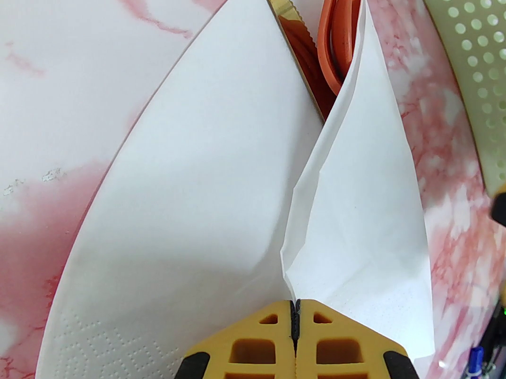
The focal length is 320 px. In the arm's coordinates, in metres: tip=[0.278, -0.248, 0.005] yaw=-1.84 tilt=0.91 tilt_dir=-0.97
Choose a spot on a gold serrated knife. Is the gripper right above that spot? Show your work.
Gold serrated knife: at (290, 22)
Spot straight below the gripper: (269, 300)
Gap right in the picture ~ 0.006 m
Gap up in the picture ~ 0.097 m
Picture right, in the arm's axes = (cos(yaw), sin(yaw)) = (cos(-1.84), sin(-1.84)) = (-0.266, -0.964)
Picture up, in the arm's axes = (-sin(yaw), cos(yaw)) = (0.964, -0.266)
Move = gap right * picture right + gap up * picture up = 0.006 * (-0.266, -0.964) + 0.097 * (0.964, -0.266) = (0.092, -0.032) m
Goal = tip + move = (0.278, -0.248) + (0.092, -0.032) = (0.370, -0.280) m
Distance to move = sqrt(0.092**2 + (-0.032)**2) = 0.097 m
Lined up (within 0.02 m)? 0.097 >= 0.02, so no
